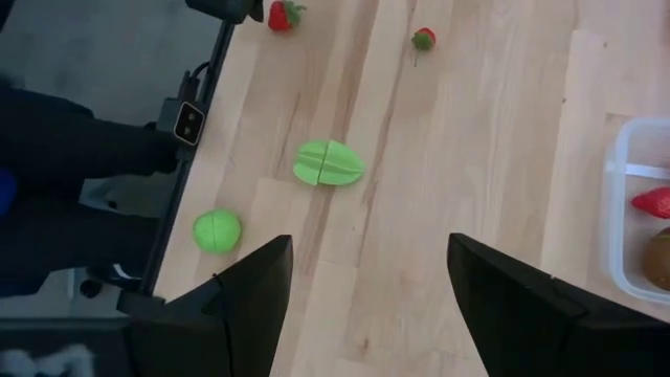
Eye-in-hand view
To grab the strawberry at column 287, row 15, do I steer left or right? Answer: Should be left.
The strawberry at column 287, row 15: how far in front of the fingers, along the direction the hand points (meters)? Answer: 0.373 meters.
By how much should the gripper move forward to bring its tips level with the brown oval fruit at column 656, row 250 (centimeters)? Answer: Roughly 18.2 centimeters ahead of the tips.
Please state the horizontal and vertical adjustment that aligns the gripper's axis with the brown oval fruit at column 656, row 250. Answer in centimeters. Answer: Go 29.3 centimeters right and 10.9 centimeters down.
